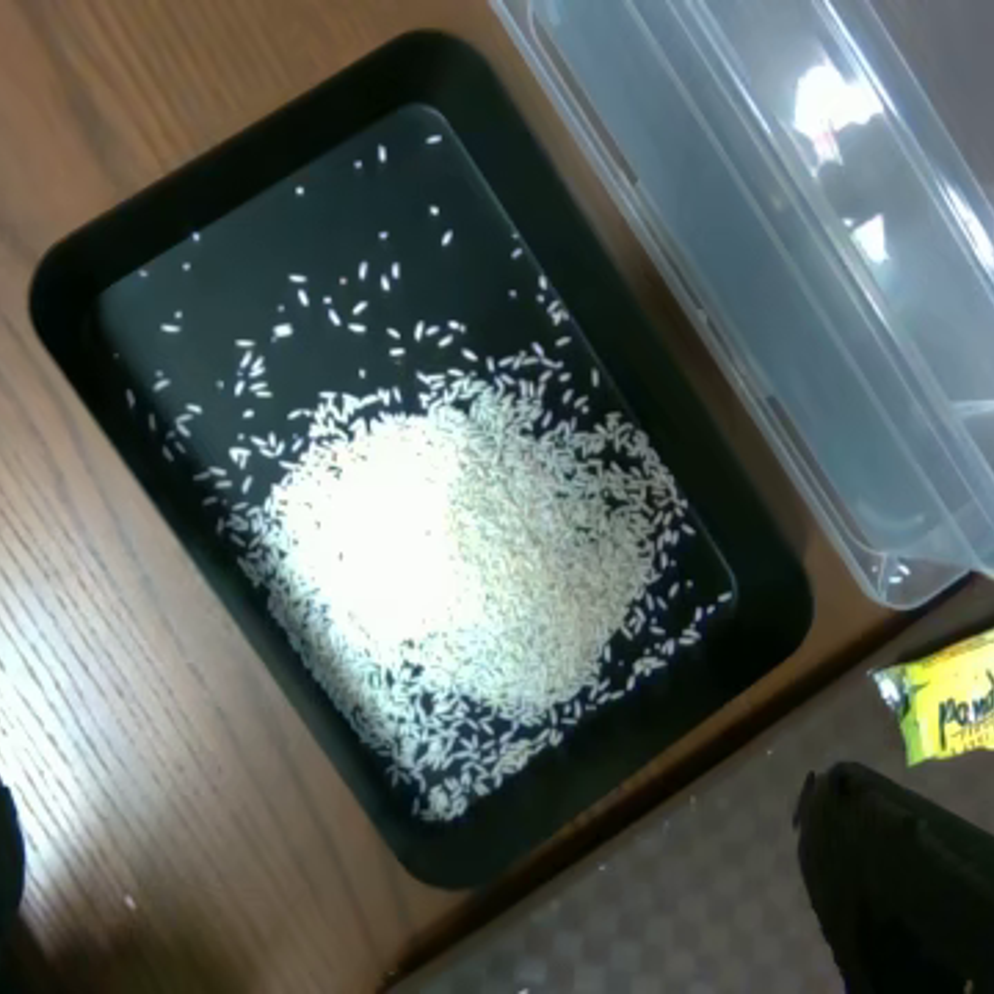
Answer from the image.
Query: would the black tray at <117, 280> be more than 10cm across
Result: Yes.
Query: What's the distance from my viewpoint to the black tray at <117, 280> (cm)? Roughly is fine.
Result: 34
